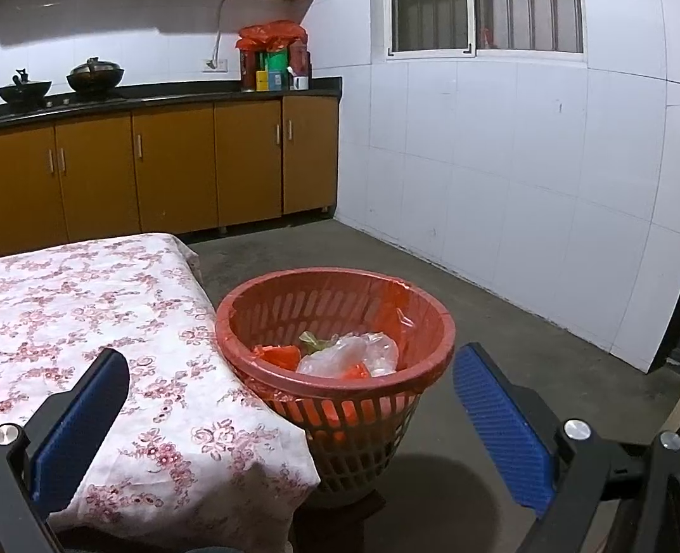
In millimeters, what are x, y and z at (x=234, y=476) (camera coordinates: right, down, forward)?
(-77, 159, 269)

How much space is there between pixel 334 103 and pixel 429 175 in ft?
2.588

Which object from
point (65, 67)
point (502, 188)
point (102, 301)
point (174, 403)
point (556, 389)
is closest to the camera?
point (174, 403)

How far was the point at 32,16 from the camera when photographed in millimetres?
1315

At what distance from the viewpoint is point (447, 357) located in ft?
1.308

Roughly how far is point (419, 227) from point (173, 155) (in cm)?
125.8

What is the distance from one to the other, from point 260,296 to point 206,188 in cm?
154.5

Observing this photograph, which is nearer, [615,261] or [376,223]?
[615,261]

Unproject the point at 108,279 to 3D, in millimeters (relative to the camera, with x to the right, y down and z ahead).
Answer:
(-338, 12, 501)

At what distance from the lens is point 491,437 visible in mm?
94

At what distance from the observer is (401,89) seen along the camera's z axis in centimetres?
173.8

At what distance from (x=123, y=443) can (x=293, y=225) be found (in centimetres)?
210.4

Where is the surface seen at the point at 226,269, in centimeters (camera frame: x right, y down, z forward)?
(-51.2, -2.6, 172.1)

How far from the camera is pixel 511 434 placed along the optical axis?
0.084 meters

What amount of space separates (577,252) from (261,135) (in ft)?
5.273

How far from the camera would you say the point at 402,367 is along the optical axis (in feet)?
1.799

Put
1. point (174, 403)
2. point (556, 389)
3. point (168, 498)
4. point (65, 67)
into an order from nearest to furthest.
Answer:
1. point (168, 498)
2. point (174, 403)
3. point (556, 389)
4. point (65, 67)

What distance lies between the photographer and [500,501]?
70.0cm

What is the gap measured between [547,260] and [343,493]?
1214 millimetres

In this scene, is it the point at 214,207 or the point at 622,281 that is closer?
the point at 622,281

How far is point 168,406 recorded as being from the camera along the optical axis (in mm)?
304

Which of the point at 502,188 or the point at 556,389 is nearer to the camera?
the point at 556,389

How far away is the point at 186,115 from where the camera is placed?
5.483ft
